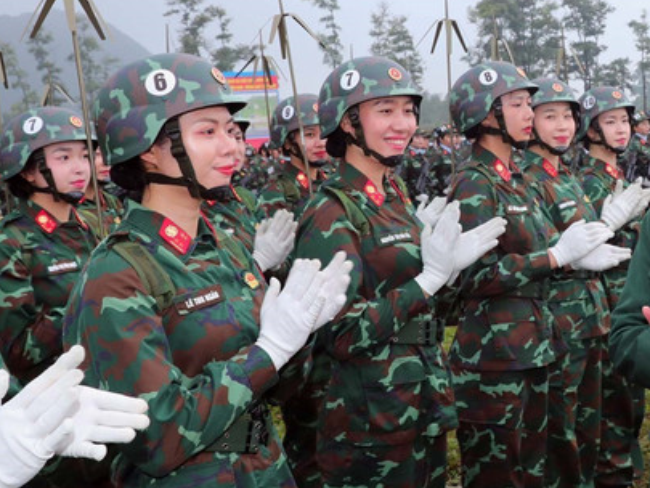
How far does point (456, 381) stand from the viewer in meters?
4.97

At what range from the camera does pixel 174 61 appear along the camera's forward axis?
3509mm

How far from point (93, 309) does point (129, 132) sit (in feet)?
2.32

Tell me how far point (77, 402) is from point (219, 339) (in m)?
0.82

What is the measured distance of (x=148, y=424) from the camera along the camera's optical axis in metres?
2.66

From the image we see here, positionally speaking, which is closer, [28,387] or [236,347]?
[28,387]

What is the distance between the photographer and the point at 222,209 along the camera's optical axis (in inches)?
197

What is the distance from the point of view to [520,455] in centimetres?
490

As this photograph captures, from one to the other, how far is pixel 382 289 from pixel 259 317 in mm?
1123

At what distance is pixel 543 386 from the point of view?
198 inches

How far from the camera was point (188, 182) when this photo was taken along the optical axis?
132 inches

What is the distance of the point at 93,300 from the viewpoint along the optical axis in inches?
119

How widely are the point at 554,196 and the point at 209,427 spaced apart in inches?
140

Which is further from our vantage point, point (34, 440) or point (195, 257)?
point (195, 257)

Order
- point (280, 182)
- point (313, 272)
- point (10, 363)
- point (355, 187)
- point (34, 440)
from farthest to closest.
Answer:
point (280, 182)
point (10, 363)
point (355, 187)
point (313, 272)
point (34, 440)

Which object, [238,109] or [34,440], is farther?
[238,109]

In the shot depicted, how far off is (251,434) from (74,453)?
2.82 feet

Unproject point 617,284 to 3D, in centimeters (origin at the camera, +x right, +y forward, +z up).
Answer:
(227, 700, -32)

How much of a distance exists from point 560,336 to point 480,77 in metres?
1.63

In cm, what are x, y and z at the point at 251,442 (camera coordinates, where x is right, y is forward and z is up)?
(-24, 327, -66)

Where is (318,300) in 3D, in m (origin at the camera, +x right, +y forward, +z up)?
(-0.01, 3.16, -0.19)

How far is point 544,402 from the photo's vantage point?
5084 millimetres

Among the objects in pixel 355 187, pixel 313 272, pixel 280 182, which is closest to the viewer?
pixel 313 272
